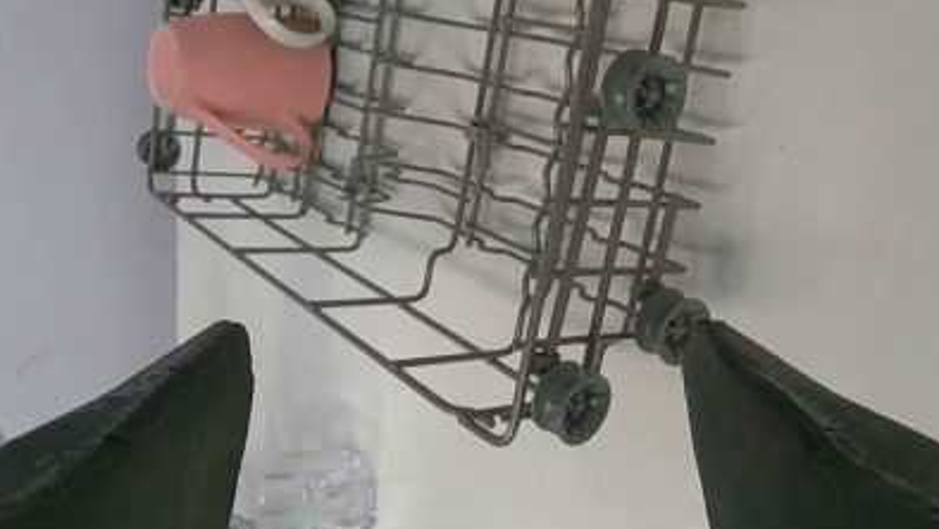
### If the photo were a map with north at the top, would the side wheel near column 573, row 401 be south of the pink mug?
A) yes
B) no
A

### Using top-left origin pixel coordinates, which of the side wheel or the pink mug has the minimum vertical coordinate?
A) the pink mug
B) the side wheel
A

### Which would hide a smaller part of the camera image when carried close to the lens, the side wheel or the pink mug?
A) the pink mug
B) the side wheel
B

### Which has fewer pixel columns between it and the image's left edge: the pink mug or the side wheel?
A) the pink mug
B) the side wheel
A

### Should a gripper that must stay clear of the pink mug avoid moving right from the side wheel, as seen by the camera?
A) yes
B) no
B

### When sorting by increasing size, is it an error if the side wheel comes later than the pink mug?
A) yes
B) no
A

